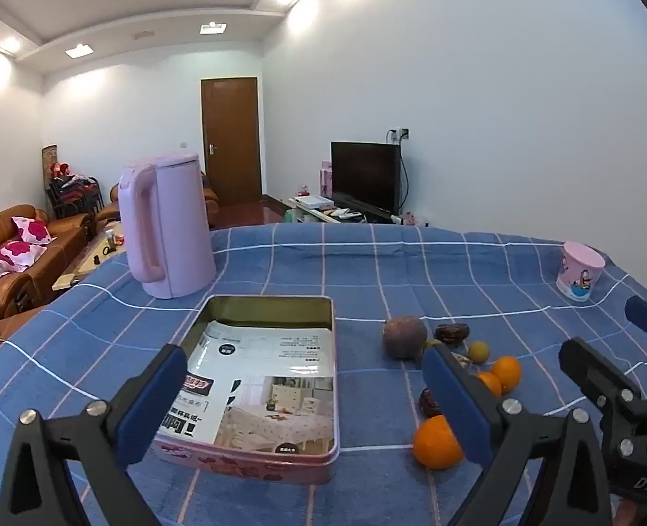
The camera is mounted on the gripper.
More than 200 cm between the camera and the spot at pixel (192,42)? Yes
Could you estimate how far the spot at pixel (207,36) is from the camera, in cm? 290.9 cm
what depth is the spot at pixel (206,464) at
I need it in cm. 15.6 cm
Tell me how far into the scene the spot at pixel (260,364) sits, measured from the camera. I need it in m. 0.283 m
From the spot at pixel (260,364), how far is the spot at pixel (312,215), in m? 2.012 m
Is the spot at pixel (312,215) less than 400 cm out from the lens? Yes
